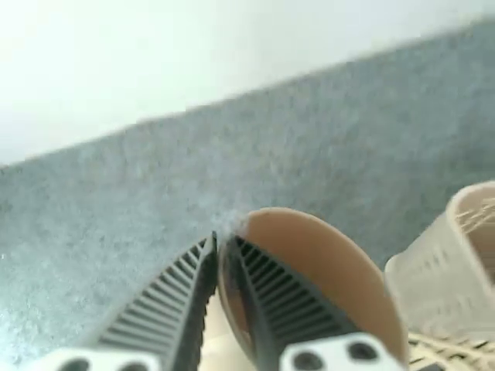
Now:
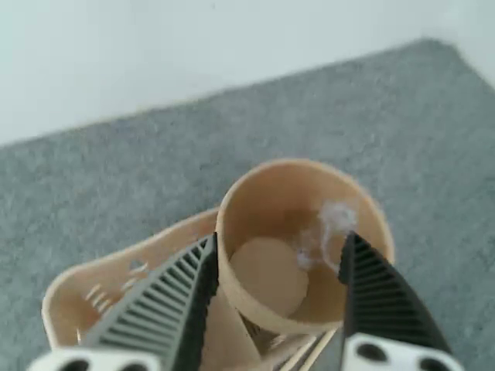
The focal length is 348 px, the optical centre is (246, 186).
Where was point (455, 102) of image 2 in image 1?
out of view
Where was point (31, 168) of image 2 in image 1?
[301, 110]
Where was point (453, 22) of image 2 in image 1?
out of view
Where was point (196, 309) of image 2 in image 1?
on the gripper
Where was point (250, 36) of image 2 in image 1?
out of view
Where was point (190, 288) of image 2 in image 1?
on the gripper
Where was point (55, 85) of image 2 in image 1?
[332, 33]
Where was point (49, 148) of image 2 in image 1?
[314, 93]
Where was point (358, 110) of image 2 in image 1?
out of view
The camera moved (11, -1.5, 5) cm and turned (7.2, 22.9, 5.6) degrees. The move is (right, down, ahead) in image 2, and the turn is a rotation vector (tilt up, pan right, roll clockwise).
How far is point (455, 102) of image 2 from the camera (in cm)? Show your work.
Match in image 1: out of view, so can't triangulate
Depth: about 50.9 cm
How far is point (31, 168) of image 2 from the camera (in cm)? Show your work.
Match in image 1: (301, 110)
Lens distortion: small
Without the rotation = (301, 110) rotated by (-7.2, -22.9, -5.6) degrees = (154, 156)
Parallax in x = 154 - 31 = 123 px
Pixels from centre = 154 - 246 = -92 px
Depth = (focal length * move right - pixels from centre * move ahead) / parallax = (348 * 11 - (-92) * 5) / 123 = (3828 - (-460)) / 123 = 4288 / 123 = 34.9 cm
